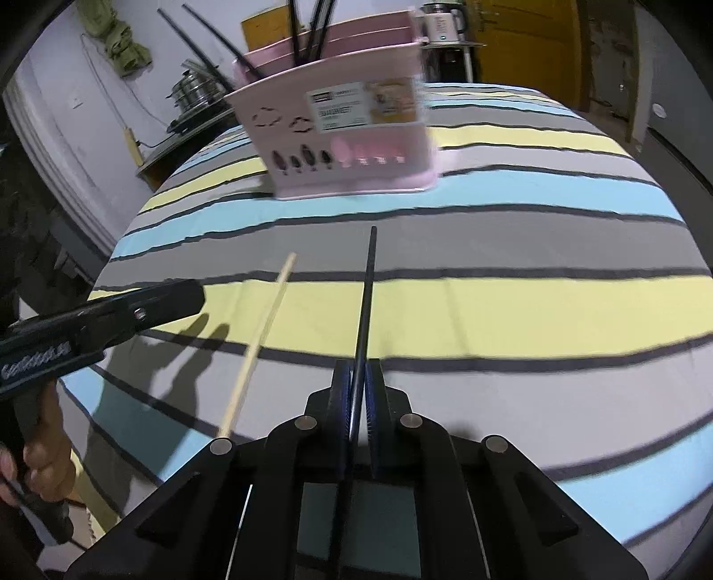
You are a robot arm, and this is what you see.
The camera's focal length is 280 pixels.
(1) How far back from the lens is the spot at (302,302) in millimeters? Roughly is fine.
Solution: 158 mm
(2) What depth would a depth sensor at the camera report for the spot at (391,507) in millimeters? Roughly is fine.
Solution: 88 mm
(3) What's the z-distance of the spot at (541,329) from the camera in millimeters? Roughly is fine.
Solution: 112 mm
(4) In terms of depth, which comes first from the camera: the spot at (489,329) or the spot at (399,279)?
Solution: The spot at (489,329)
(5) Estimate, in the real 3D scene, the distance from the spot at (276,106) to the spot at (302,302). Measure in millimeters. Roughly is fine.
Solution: 141 mm
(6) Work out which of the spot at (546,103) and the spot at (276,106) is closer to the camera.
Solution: The spot at (276,106)
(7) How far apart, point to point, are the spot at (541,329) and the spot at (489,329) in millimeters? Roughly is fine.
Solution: 28 mm
